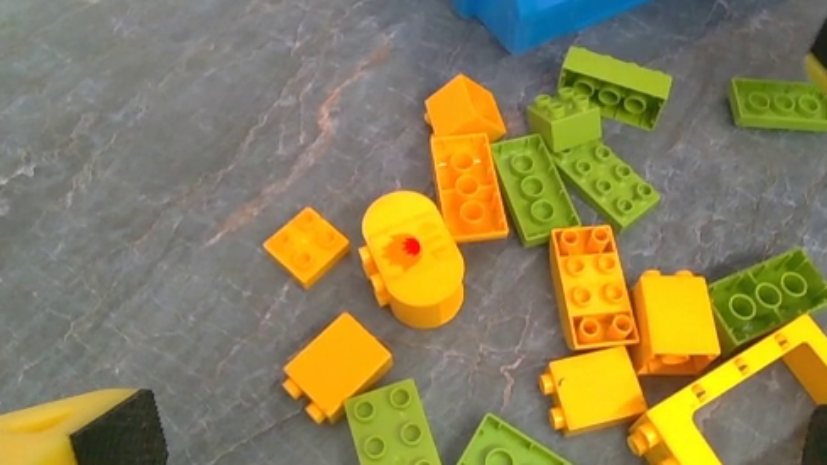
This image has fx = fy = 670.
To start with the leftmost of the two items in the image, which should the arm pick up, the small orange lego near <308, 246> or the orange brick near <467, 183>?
the small orange lego

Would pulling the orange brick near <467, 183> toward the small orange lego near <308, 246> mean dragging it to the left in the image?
yes

